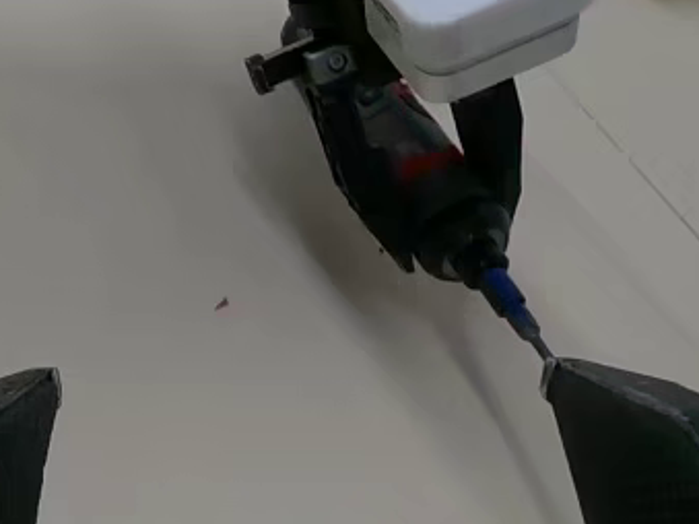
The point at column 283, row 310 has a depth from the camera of 0.29 m.
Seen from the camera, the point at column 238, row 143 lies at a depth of 0.33 m.
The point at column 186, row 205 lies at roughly 0.30 m from the camera.
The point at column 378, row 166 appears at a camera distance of 0.28 m.
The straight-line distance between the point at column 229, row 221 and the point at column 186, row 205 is 0.02 m.
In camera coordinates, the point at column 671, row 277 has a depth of 0.37 m.
